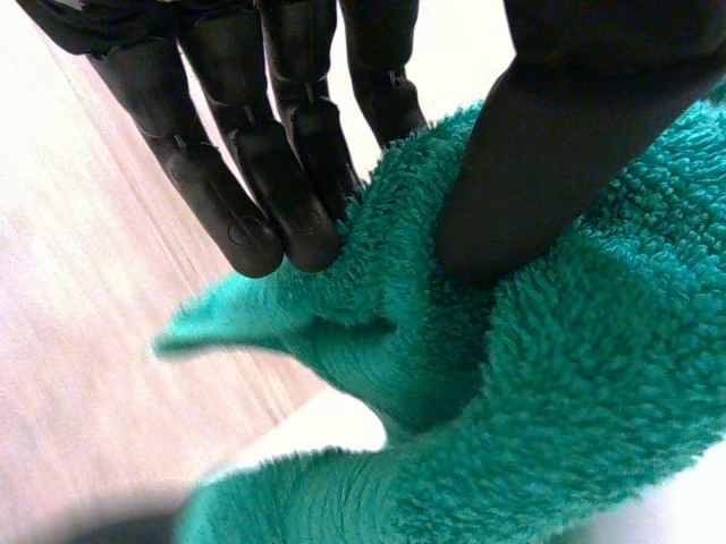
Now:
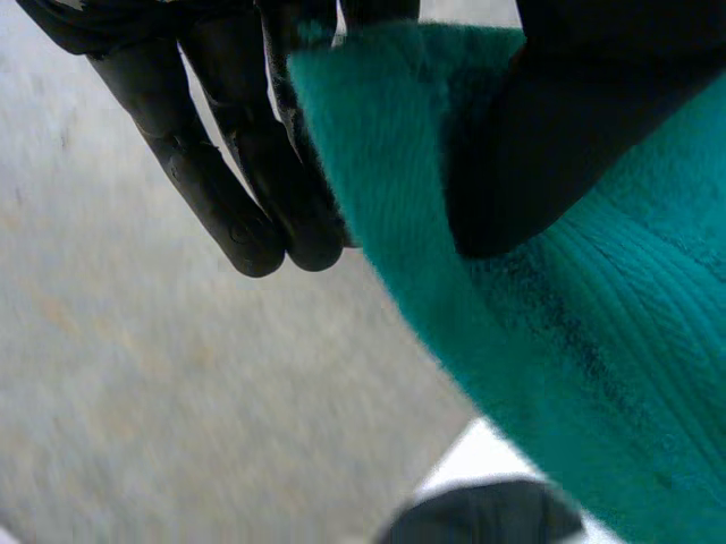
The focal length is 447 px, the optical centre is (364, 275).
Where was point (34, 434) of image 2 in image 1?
out of view
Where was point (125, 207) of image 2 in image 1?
out of view
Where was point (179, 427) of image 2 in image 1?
out of view
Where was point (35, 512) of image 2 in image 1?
out of view
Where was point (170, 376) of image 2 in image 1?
out of view
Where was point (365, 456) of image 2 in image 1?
[120, 472]
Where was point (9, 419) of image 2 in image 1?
out of view
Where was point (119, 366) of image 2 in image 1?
out of view
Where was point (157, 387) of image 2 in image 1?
out of view
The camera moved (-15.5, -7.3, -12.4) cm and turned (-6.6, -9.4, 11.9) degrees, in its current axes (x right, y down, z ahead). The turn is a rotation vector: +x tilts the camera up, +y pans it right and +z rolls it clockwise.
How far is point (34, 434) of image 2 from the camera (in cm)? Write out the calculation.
In image 1: out of view, so can't triangulate
Depth ~ 60.9 cm
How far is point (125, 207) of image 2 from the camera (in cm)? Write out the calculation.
In image 1: out of view, so can't triangulate
Depth ~ 65.8 cm
